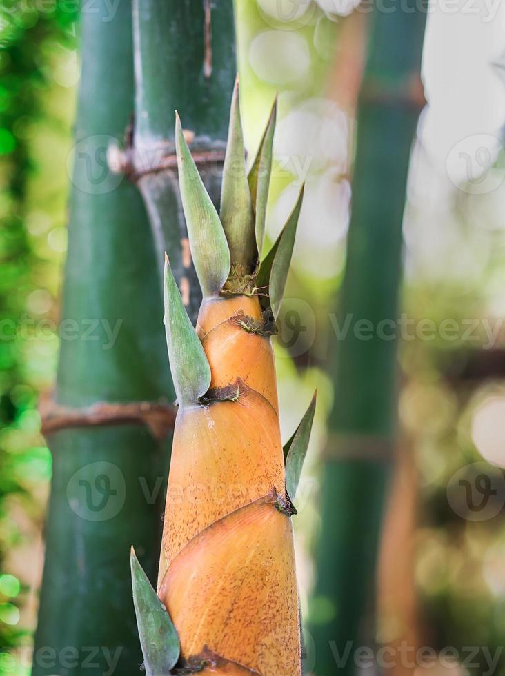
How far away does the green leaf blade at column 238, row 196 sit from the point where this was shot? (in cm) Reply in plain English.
The green leaf blade at column 238, row 196 appears at a camera distance of 63.5cm.
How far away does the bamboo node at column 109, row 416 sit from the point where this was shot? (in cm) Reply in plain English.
The bamboo node at column 109, row 416 appears at a camera distance of 83.8cm.
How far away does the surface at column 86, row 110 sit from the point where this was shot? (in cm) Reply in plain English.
The surface at column 86, row 110 appears at a camera distance of 89.5cm.
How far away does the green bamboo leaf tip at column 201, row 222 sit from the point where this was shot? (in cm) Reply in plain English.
The green bamboo leaf tip at column 201, row 222 appears at a camera distance of 62.4cm.
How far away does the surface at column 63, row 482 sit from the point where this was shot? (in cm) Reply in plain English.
The surface at column 63, row 482 appears at a camera distance of 85.6cm.
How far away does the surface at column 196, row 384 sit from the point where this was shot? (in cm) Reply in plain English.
The surface at column 196, row 384 appears at a camera distance of 62.3cm.
